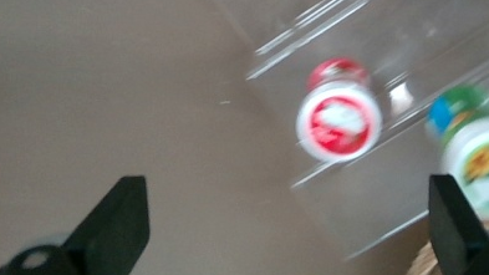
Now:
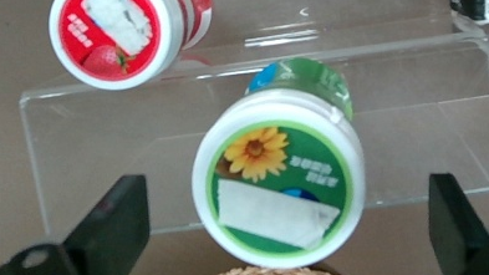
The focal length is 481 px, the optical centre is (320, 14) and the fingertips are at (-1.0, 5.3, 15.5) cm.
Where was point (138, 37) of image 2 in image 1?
[359, 122]
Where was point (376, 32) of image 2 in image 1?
[481, 42]
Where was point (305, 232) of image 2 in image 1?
out of view
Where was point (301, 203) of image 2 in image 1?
out of view
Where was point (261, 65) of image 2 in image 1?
[429, 102]
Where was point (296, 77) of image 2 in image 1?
[463, 106]
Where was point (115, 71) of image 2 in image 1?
[354, 146]
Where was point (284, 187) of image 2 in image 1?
out of view
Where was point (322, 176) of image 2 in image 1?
out of view
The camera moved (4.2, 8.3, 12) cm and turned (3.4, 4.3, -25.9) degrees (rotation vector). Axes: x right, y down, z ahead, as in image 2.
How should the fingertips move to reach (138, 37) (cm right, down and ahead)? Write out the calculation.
Same point in image 1: (359, 122)
Lens distortion: small
Corrected for the turn = (359, 122) rotated by (-3.4, -4.3, 25.9) degrees = (266, 150)
Disparity in x = 266 - 138 = 128 px
Pixels from centre = 266 - 320 = -54 px
Depth = (focal length * move right - pixels from centre * move ahead) / disparity = (481 * 4.2 - (-54) * 12) / 128 = (2020.2 - (-648)) / 128 = 2668.2 / 128 = 20.8 cm
Right of the camera = (x - centre x) * depth / focal length = (138 - 320) * 20.8 / 481 = -7.9 cm
Down from the camera = (y - centre y) * depth / focal length = (37 - 14) * 20.8 / 481 = 1.0 cm
Offset = (right, down, depth) - fingertips = (-7.9, 1.0, 20.8) - (-1.0, 5.3, 15.5) = (-6.9, -4.3, 5.3) cm
Between the fingers? no
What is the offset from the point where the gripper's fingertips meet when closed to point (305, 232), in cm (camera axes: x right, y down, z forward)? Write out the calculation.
Same point in image 1: out of view, so can't triangulate
Depth ≈ 14.7 cm
Right of the camera = (x - centre x) * depth / focal length = (305 - 320) * 14.7 / 481 = -0.5 cm
Down from the camera = (y - centre y) * depth / focal length = (232 - 14) * 14.7 / 481 = 6.7 cm
Offset = (right, down, depth) - fingertips = (-0.5, 6.7, 14.7) - (-1.0, 5.3, 15.5) = (0.5, 1.4, -0.8) cm
Between the fingers? maybe
